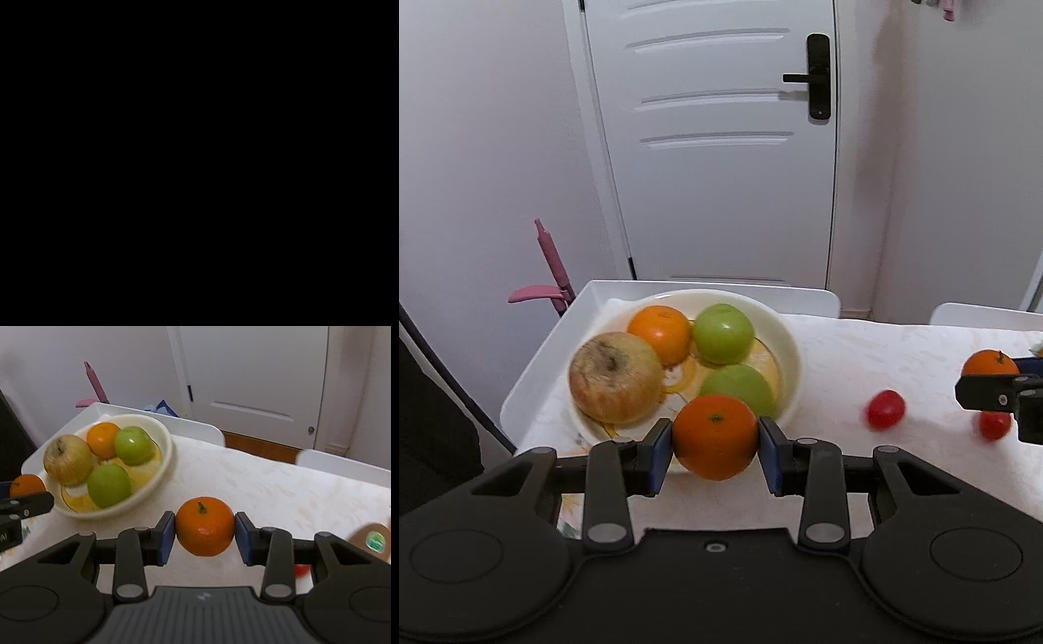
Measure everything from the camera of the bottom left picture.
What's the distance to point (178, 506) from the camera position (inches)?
12 in
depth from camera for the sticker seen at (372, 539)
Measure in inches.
8 in
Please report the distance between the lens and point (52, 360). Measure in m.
0.72 m
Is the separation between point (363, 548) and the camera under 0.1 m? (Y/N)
N
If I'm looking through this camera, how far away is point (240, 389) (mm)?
1268 mm
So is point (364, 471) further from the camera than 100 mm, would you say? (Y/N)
Y
